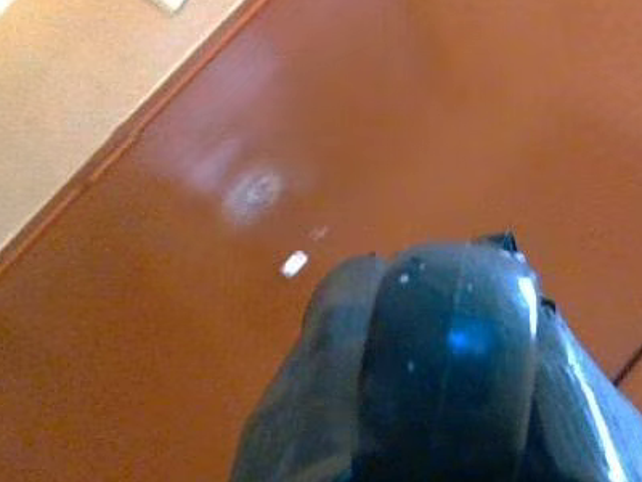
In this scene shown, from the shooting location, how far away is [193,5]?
42.15 inches

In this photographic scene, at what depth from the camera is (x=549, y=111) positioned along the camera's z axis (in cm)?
79.5

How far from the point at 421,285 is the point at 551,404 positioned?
0.67 inches

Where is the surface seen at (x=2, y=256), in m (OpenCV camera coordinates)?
(-0.489, 0.023, 1.042)

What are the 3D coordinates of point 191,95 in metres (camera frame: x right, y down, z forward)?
(-0.201, -0.229, 1.038)

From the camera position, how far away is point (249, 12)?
3.415 feet

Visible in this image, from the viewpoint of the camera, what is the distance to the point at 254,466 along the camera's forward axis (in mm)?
65

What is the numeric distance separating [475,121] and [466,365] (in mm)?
806

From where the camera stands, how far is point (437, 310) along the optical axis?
60mm

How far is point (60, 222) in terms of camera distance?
1040mm

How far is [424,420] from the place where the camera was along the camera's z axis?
5.8cm

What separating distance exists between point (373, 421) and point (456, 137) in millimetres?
799

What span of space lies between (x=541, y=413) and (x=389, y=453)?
0.015 metres

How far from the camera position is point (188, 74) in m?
1.040

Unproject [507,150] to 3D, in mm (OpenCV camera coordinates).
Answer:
(234, -114, 795)

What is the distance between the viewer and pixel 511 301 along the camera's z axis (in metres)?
0.062
